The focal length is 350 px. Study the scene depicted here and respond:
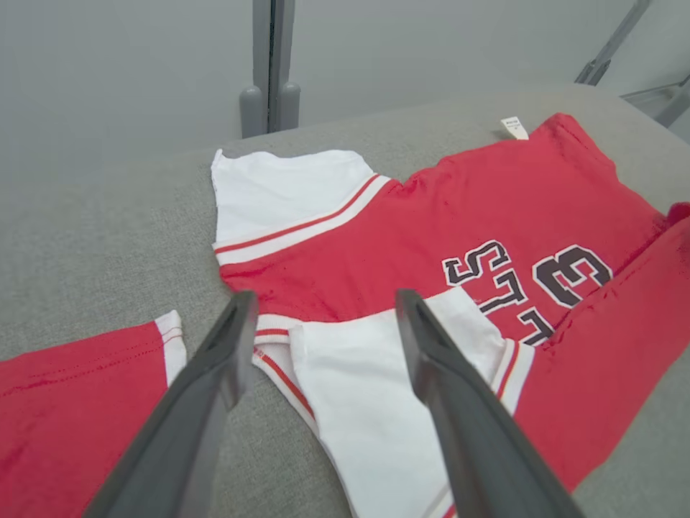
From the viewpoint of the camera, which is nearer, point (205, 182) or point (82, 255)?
point (82, 255)

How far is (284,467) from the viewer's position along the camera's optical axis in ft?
0.56

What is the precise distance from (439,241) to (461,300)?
2.06 inches

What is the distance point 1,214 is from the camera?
0.800 ft

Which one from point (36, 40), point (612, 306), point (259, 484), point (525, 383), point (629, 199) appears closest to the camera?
point (259, 484)

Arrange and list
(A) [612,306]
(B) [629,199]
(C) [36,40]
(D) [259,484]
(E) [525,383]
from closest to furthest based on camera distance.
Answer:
(D) [259,484] → (E) [525,383] → (A) [612,306] → (B) [629,199] → (C) [36,40]

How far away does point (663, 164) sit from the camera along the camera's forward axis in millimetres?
406

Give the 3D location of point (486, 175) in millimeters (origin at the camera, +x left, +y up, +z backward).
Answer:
(-129, 76, -330)

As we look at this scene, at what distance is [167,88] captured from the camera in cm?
53.5

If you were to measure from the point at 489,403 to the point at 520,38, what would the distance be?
1.00 m

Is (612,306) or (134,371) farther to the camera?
(612,306)

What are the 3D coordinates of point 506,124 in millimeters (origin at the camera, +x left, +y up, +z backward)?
(-172, 143, -386)

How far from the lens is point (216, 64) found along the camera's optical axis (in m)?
0.55

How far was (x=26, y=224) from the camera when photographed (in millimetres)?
239

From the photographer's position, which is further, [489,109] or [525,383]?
[489,109]

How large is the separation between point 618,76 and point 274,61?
1158 millimetres

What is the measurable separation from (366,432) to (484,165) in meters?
0.26

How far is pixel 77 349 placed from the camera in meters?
0.18

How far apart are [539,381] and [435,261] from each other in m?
0.10

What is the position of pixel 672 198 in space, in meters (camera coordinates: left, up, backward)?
(-0.339, 0.063, -0.366)

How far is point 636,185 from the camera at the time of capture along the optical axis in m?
0.36

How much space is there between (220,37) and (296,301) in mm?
484

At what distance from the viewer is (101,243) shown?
234 mm
